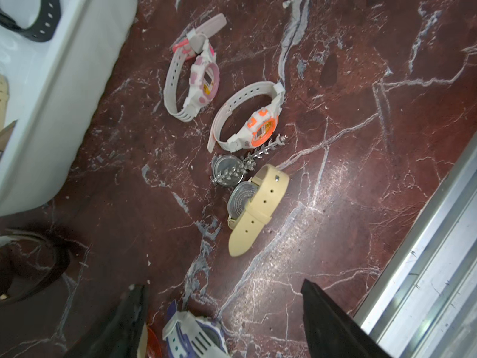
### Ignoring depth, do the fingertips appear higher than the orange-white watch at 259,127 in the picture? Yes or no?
No.

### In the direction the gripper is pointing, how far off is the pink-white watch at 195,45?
Still 13.7 cm.

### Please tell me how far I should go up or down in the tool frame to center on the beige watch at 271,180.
In the gripper's frame, the vertical correction needed to align with the beige watch at 271,180 is 3.3 cm up.

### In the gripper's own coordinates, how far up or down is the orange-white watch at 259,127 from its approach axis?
You'd move 5.2 cm up.

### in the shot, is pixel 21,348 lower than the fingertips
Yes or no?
Yes.

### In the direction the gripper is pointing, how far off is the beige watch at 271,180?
Still 4.3 cm.

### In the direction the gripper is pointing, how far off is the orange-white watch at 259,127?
Still 8.7 cm.

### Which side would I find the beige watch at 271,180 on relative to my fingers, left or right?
Right, that's it.

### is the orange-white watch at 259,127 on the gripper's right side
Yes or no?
Yes.

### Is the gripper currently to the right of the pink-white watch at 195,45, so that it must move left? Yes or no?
Yes.

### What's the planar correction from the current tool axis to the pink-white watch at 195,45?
The gripper should go 2.4 cm left and 10.5 cm up.

